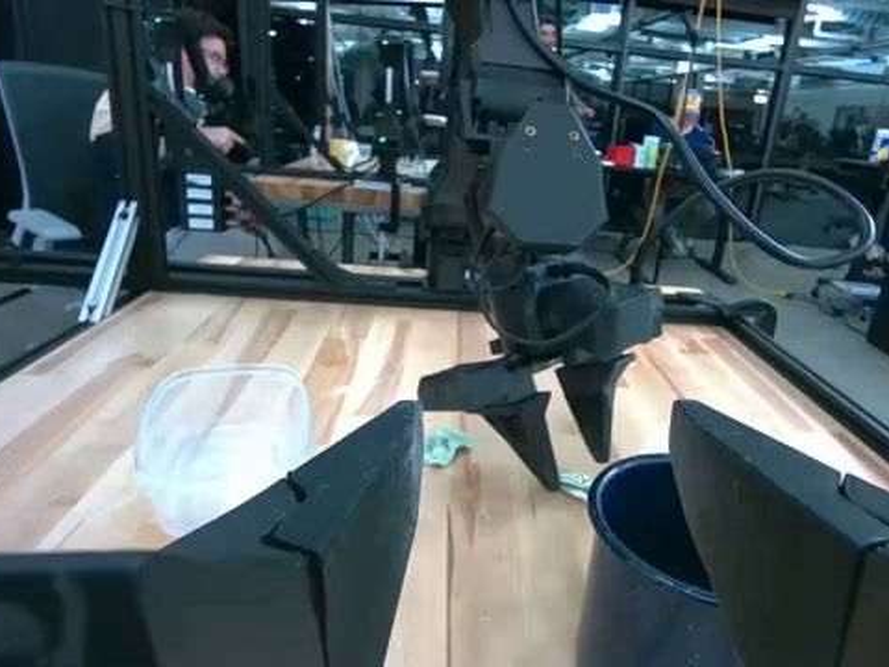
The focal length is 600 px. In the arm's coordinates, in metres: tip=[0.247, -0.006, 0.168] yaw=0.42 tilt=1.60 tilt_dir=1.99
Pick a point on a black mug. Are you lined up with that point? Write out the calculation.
Black mug: pixel (652, 623)
Where the gripper would land if lowered vertically: below the picture
Error right in the picture ~ 0.040 m
Error up in the picture ~ 0.046 m
Picture right, in the arm's axes = (cos(yaw), sin(yaw)) = (cos(0.42), sin(0.42)) = (0.913, 0.408)
Picture up, in the arm's axes = (-sin(yaw), cos(yaw)) = (-0.408, 0.913)
Move = error right * picture right + error up * picture up = 0.040 * (0.913, 0.408) + 0.046 * (-0.408, 0.913) = (0.018, 0.058) m
New position = tip + move = (0.247, -0.006) + (0.018, 0.058) = (0.265, 0.052) m
Distance to move = sqrt(0.018**2 + 0.058**2) = 0.061 m
Lined up (within 0.02 m)? 0.061 >= 0.02, so no
